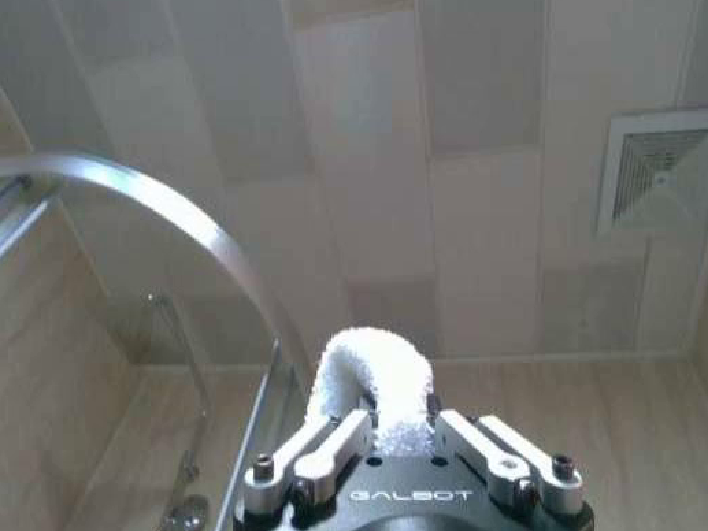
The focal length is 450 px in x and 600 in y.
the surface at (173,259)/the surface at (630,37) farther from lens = The surface at (173,259)
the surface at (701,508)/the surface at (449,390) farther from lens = The surface at (449,390)
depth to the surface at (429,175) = 49.5 in
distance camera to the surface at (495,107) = 44.9 in
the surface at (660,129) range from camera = 42.8 in
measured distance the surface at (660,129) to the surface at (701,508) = 29.2 in
